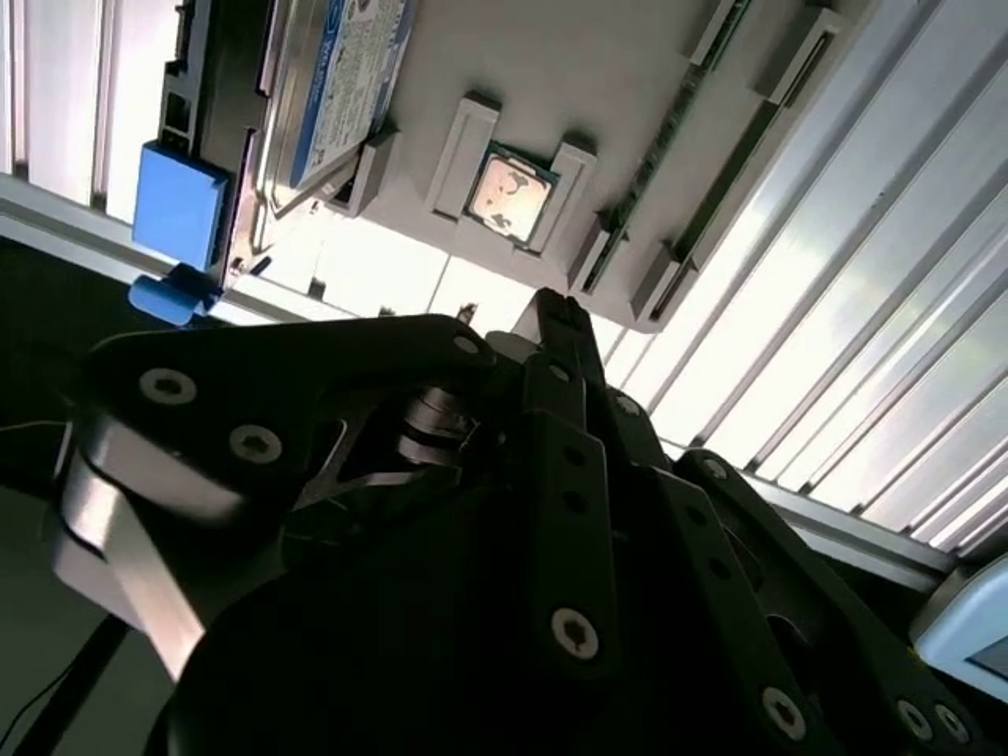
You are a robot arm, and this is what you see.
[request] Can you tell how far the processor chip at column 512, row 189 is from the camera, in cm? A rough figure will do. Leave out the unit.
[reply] 29
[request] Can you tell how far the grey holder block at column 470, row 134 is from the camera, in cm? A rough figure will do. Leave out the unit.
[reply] 28
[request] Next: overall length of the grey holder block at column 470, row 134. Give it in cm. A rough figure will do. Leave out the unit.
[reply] 5
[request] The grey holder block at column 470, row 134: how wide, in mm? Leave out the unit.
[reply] 18
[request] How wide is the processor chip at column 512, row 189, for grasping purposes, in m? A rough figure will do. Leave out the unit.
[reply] 0.03
